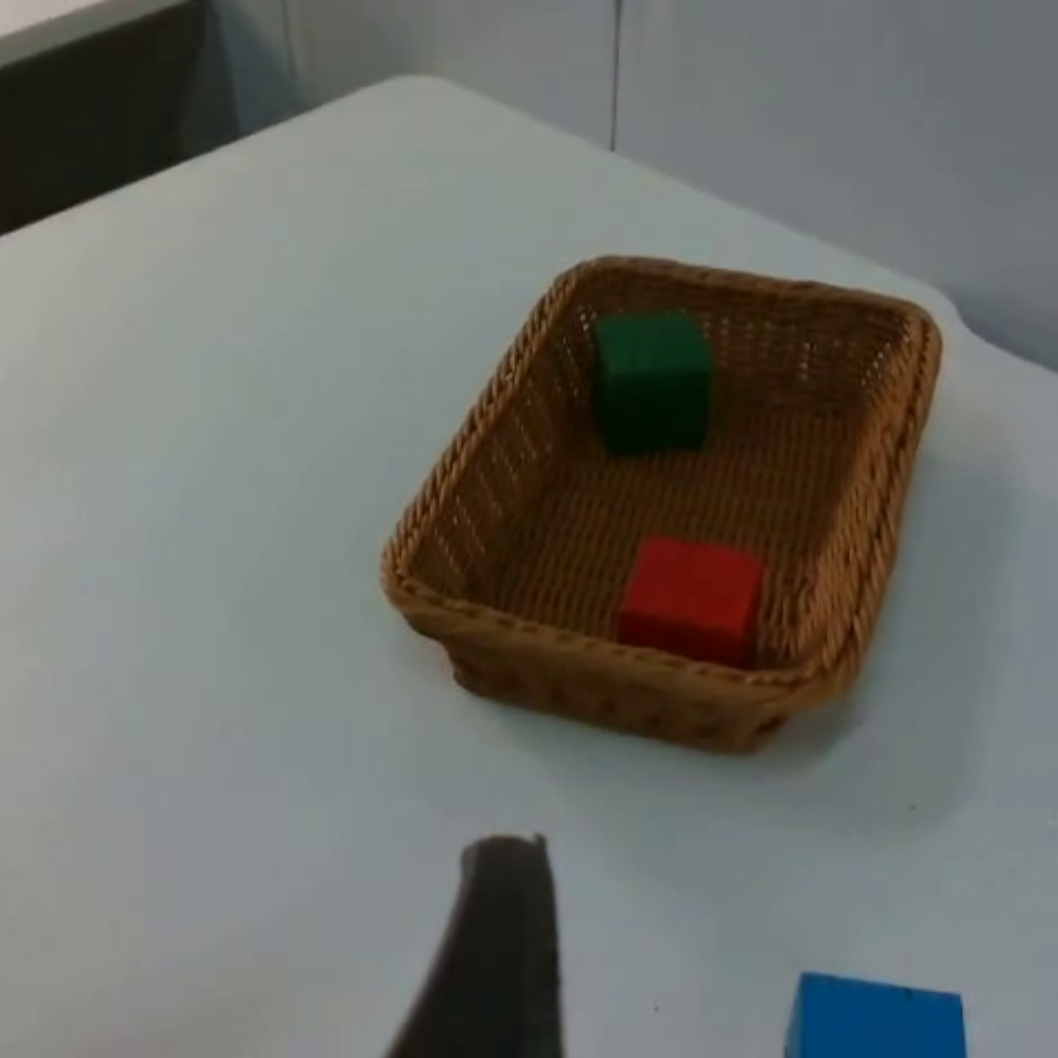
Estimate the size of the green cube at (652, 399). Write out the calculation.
True size ≈ 6.7 cm
Opposite edges: (652, 316), (652, 451)
Size in the image = 451 − 316 = 135 px
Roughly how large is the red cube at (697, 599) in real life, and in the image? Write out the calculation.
True size ≈ 5.1 cm
Opposite edges: (627, 587), (758, 611)
Size in the image = √((758 − 627)² + (611 − 587)²) = 133 px
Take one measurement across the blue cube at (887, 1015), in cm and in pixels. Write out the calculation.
True size ≈ 5.0 cm
Opposite edges: (792, 1015), (961, 1015)
Size in the image = 961 − 792 = 169 px
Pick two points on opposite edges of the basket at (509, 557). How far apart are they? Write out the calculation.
True size ≈ 19.5 cm
Opposite edges: (453, 443), (895, 547)
Size in the image = √((895 − 453)² + (547 − 443)²) = 454 px
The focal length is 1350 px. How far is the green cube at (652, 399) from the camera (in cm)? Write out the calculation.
Depth = focal length × true size / size in the image = 1350 × 6.7 / 135 = 67.0 cm
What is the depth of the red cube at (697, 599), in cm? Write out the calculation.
Depth = focal length × true size / size in the image = 1350 × 5.1 / 133 = 51.8 cm
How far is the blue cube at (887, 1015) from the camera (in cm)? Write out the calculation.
Depth = focal length × true size / size in the image = 1350 × 5.0 / 169 = 39.9 cm
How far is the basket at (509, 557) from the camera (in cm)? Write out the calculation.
Depth = focal length × true size / size in the image = 1350 × 19.5 / 454 = 58.0 cm
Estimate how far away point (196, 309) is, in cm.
83.3
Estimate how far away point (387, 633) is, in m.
0.617
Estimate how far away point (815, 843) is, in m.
0.520
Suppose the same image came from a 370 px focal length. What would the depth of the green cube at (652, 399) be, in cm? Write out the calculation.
Depth = focal length × true size / size in the image = 370 × 6.7 / 135 = 18.4 cm
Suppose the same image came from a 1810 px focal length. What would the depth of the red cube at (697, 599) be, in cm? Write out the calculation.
Depth = focal length × true size / size in the image = 1810 × 5.1 / 133 = 69.4 cm
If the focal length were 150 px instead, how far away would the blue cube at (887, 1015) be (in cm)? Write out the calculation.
Depth = focal length × true size / size in the image = 150 × 5.0 / 169 = 4.4 cm
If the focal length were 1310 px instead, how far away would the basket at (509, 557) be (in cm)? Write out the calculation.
Depth = focal length × true size / size in the image = 1310 × 19.5 / 454 = 56.3 cm
